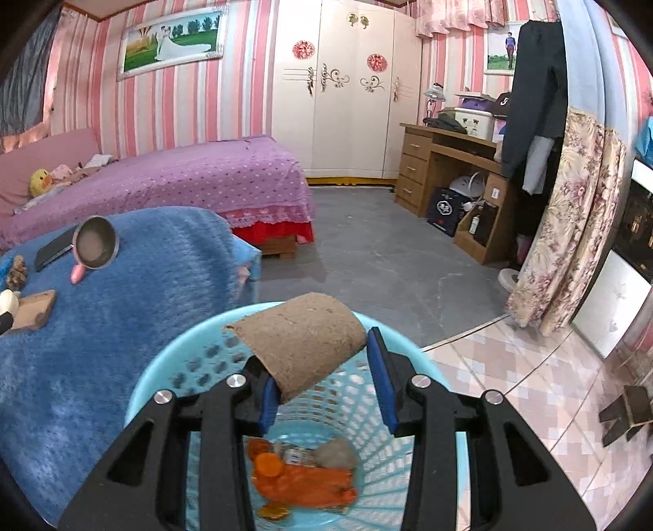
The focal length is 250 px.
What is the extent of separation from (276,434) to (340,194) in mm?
2147

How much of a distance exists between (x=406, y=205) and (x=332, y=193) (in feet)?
2.239

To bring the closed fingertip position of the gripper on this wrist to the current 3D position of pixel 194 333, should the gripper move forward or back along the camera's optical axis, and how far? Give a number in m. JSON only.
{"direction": "forward", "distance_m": 0.068}

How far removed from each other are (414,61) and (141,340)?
3113 millimetres

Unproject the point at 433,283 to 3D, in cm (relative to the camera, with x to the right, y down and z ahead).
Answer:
(52.4, 7.4, 116.2)

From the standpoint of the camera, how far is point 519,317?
824mm

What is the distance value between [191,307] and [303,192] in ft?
2.659

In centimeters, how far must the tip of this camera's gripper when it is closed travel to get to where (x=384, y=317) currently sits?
86.1

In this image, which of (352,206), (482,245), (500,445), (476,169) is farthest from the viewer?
(352,206)

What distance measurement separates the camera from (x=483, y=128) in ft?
4.501

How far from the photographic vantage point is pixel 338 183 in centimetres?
248.6

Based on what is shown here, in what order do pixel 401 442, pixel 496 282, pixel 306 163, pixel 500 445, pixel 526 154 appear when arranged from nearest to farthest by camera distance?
1. pixel 500 445
2. pixel 401 442
3. pixel 526 154
4. pixel 496 282
5. pixel 306 163

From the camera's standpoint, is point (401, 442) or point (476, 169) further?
point (476, 169)

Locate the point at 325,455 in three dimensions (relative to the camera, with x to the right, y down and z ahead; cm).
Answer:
(-0.3, 25.4, 27.2)

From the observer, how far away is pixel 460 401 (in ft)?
0.221

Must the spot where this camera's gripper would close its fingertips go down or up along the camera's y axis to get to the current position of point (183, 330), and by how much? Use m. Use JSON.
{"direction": "down", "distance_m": 0.033}

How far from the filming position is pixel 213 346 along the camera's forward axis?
8.37 inches

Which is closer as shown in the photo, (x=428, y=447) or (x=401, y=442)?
(x=428, y=447)

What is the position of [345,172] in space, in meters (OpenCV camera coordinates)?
(0.188, -0.986, 2.464)

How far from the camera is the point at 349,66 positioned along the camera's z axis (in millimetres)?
1847

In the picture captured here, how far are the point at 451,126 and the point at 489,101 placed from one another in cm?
40.4

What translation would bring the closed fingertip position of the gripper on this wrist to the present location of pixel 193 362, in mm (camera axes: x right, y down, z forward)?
(-124, 50, 67)

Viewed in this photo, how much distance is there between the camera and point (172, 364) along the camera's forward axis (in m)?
0.173

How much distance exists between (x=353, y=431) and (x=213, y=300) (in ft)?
0.916

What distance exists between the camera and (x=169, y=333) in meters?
0.219

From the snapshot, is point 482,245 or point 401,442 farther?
point 482,245

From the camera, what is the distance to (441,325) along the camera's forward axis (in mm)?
917
